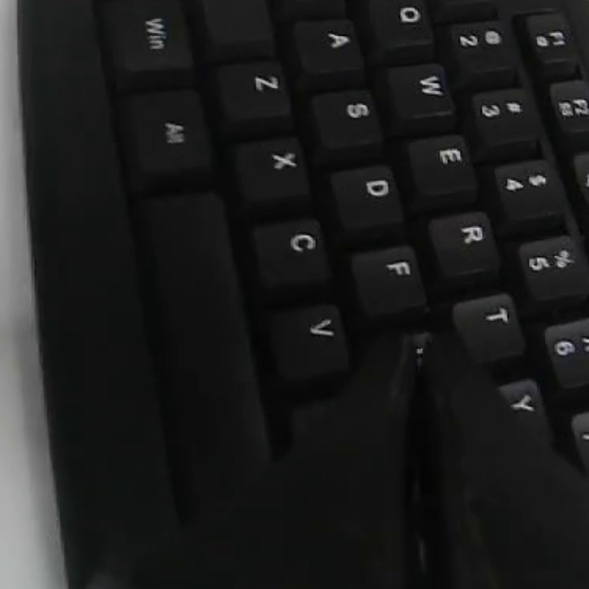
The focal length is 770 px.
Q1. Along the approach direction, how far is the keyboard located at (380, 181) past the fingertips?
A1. approx. 6.4 cm

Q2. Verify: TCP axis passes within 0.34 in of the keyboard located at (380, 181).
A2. no

